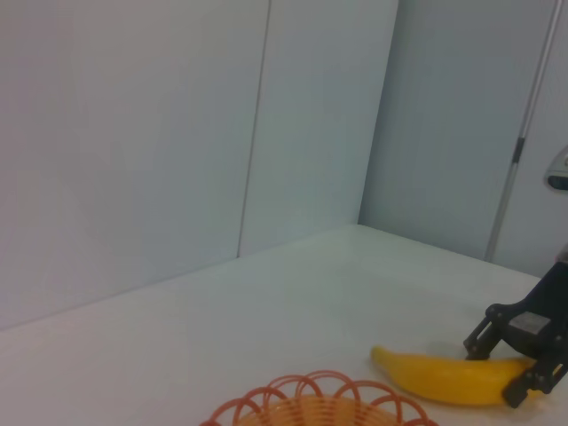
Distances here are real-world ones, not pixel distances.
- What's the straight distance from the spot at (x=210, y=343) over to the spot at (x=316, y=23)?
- 18.3 in.
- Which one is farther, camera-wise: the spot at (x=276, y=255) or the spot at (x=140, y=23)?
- The spot at (x=276, y=255).
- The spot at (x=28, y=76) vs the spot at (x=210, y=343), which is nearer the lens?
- The spot at (x=28, y=76).
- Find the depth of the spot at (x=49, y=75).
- 18.1 in.
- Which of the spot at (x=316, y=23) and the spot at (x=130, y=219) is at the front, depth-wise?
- The spot at (x=130, y=219).
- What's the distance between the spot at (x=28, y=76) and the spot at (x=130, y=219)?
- 7.2 in.
